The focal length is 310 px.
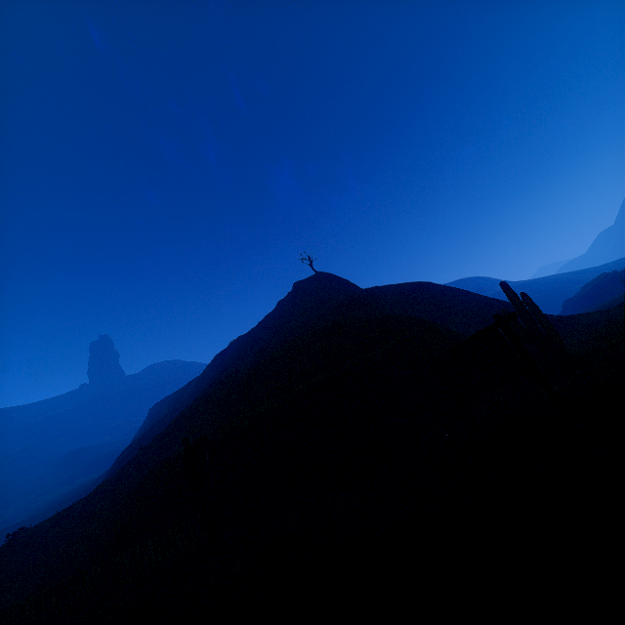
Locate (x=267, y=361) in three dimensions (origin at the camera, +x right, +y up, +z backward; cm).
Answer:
(-285, -310, -1962)

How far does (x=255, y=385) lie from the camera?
1869cm

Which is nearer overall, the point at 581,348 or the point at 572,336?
the point at 581,348

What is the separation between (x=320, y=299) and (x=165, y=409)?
41.0 meters

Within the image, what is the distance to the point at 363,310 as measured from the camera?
80.3 ft

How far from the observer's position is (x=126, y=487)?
71.1ft

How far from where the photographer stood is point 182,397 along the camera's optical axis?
54.6 meters

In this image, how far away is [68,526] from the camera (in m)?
20.7

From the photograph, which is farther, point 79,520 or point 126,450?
point 126,450

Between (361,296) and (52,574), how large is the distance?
87.7 ft

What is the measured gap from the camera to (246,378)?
2061 centimetres

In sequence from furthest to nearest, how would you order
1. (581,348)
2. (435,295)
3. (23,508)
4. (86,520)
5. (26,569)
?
(23,508), (435,295), (86,520), (26,569), (581,348)

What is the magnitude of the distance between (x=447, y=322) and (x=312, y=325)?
12118mm

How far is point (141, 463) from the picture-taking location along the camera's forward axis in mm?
24531

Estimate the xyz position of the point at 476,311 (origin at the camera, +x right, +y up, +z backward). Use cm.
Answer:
(1610, 14, -3075)

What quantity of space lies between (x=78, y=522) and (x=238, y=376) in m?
13.8

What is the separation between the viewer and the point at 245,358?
3712 cm

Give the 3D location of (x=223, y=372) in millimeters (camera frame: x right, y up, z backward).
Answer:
(-10455, -7027, -36562)

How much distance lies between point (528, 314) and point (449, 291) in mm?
20644

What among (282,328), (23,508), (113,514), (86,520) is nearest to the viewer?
(113,514)

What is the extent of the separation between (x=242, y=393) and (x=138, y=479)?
12255 millimetres

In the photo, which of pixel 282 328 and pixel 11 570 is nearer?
pixel 11 570

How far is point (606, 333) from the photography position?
1451 centimetres
